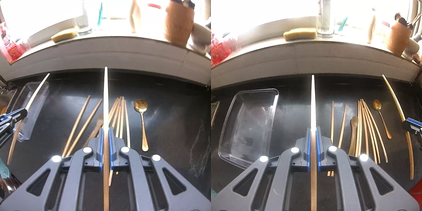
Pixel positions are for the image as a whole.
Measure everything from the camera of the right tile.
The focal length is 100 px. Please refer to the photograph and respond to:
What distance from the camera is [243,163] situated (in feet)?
0.699

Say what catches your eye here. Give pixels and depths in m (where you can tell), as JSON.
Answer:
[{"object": "pale horn spoon", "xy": [354, 129], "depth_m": 0.290}, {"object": "sponge", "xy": [300, 33], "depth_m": 0.245}, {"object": "gold spoon", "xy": [378, 109], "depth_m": 0.329}, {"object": "chopstick", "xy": [313, 104]}, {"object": "black counter", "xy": [292, 113], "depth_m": 0.325}, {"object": "clear plastic tray", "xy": [230, 113]}]

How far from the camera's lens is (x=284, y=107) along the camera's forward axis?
13.24 inches

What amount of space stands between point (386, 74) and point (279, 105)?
1.604 ft

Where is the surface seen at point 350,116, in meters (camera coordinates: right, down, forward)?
(0.115, 0.038, 0.321)

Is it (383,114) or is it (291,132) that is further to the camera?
(383,114)

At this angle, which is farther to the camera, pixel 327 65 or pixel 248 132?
pixel 327 65

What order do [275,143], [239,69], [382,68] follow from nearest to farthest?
[275,143], [239,69], [382,68]

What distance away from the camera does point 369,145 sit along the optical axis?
0.867 ft

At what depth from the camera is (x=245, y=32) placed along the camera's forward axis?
235mm

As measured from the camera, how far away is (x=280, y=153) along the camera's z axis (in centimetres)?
25.3

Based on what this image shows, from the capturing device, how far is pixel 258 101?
34.3cm

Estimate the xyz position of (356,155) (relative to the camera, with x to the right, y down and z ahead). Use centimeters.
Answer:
(11.5, 14.4, 24.5)

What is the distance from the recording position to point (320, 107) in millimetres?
340

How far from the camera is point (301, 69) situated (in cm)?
35.3

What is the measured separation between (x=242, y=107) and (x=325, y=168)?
407mm

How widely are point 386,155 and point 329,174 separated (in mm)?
204

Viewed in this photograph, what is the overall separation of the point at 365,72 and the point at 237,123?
0.558 m
